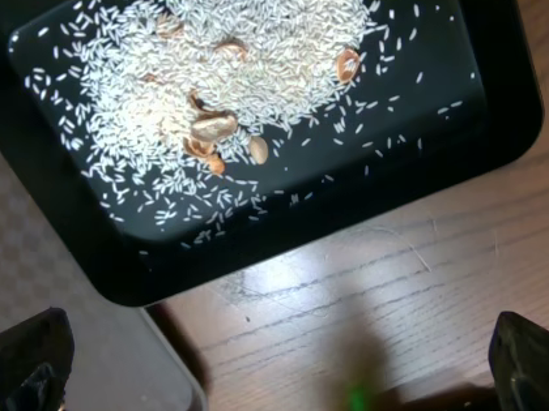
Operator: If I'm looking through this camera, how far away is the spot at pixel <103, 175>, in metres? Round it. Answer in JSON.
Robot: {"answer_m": 0.27}
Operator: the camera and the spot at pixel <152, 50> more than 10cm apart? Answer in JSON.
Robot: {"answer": true}
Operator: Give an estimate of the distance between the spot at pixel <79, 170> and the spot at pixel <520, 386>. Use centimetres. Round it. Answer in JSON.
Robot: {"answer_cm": 26}
